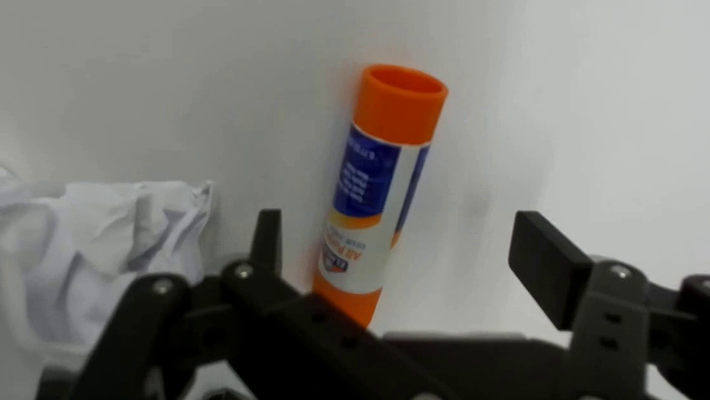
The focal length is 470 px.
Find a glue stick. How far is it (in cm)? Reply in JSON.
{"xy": [378, 195], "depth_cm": 14.4}
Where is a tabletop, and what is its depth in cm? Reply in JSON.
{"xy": [618, 86], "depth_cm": 16.7}
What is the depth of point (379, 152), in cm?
13.9
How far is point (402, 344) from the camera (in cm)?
9.0
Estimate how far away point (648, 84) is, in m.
0.168
